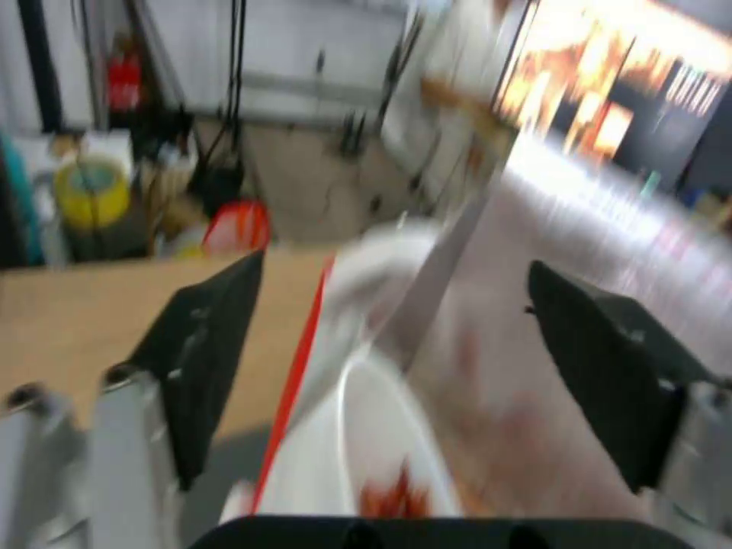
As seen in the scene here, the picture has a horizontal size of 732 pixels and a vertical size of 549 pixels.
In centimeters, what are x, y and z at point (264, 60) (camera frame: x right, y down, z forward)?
(-77.6, -124.4, 284.0)

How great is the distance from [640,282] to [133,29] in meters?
2.648

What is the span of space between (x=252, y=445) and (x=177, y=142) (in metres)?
1.848

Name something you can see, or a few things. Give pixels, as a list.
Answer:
- white bowl (374, 450)

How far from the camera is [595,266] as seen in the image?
323mm

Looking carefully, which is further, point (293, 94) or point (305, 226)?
point (293, 94)

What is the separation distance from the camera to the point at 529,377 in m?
0.368

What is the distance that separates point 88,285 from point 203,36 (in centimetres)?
247.0

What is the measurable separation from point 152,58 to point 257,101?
75.6 centimetres

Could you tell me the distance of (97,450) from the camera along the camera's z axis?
0.066 metres

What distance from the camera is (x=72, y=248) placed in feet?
2.328

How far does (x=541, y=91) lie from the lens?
1.350 metres

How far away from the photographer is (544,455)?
36.5 cm

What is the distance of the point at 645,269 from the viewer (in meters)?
0.302

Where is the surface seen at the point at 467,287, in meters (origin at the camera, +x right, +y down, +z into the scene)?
(0.105, 0.007, 0.390)

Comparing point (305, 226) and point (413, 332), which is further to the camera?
point (305, 226)

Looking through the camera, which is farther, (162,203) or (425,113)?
(425,113)

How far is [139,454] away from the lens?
0.216 feet
